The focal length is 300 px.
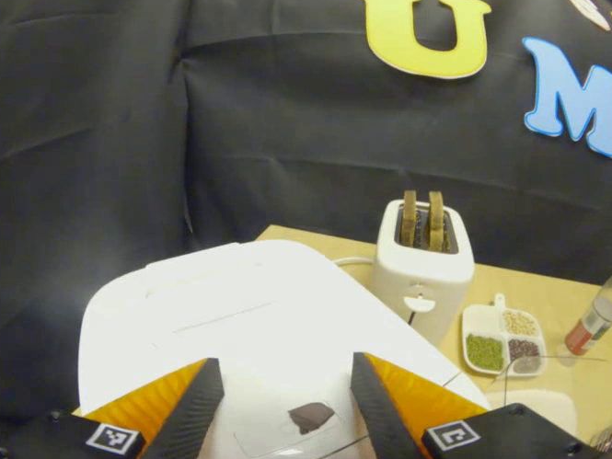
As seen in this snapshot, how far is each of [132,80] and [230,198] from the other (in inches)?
19.58

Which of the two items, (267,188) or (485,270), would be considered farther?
(267,188)

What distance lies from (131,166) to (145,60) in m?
0.340

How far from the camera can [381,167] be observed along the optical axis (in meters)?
0.700

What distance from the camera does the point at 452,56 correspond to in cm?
51.7

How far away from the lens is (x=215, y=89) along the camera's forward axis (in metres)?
0.714

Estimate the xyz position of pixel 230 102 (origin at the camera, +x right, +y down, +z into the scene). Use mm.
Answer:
(-201, -401, 723)

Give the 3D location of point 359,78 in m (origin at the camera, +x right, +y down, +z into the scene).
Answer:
(0.135, -0.409, 0.610)

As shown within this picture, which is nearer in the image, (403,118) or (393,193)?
(403,118)

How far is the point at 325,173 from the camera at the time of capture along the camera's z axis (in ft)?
2.457

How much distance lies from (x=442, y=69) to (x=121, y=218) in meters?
0.918

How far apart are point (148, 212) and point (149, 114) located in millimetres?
316

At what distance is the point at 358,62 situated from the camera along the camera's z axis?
1.935 ft

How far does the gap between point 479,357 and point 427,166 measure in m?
0.499

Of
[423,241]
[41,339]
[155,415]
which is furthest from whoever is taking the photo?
[41,339]

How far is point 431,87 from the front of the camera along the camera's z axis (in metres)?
0.572

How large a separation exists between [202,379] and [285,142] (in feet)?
2.330

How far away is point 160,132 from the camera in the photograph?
70.1cm

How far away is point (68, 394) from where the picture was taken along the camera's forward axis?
0.540 metres

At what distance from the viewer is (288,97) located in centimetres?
67.7

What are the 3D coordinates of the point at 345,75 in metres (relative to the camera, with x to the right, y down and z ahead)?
(0.103, -0.420, 0.615)

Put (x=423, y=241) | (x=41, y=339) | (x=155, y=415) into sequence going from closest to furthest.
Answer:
(x=155, y=415) → (x=423, y=241) → (x=41, y=339)

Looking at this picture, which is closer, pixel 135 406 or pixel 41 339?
pixel 135 406
